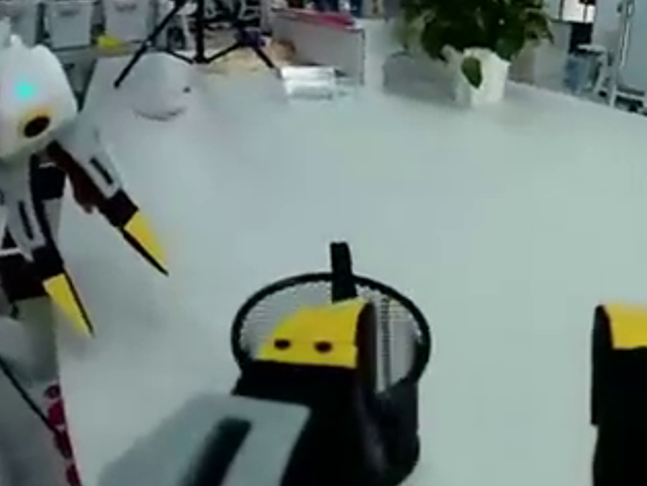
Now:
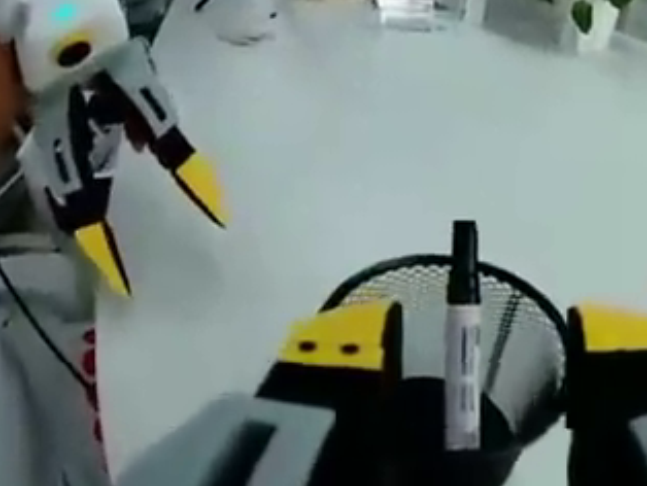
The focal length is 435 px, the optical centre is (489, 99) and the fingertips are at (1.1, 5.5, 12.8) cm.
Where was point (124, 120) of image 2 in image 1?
[74, 185]
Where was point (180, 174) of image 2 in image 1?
[127, 229]
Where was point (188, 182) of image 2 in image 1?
[135, 236]
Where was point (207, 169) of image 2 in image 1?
[148, 226]
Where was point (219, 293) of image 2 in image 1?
[166, 332]
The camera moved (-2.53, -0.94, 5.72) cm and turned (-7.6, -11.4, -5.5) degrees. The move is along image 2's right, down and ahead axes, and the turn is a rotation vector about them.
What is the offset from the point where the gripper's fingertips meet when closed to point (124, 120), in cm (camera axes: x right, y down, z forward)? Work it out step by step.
Match in image 1: (74, 185)
Lens distortion: too large to triangulate
Estimated depth ~ 20.6 cm
Right of the camera ~ -23.5 cm
Down from the camera ~ 1.3 cm
From the fingertips = (right, down, depth) - fingertips = (-23.5, 1.3, 20.6) - (1.1, 5.5, 12.8) = (-24.6, -4.2, 7.8) cm
Would closing now pinch that exact spot? no
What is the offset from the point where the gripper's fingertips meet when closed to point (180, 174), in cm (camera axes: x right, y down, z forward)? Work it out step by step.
Match in image 1: (127, 229)
Lens distortion: too large to triangulate
Estimated depth ~ 20.5 cm
Right of the camera ~ -18.2 cm
Down from the camera ~ 4.4 cm
From the fingertips = (right, down, depth) - fingertips = (-18.2, 4.4, 20.5) - (1.1, 5.5, 12.8) = (-19.3, -1.1, 7.7) cm
Would closing now pinch that exact spot? no
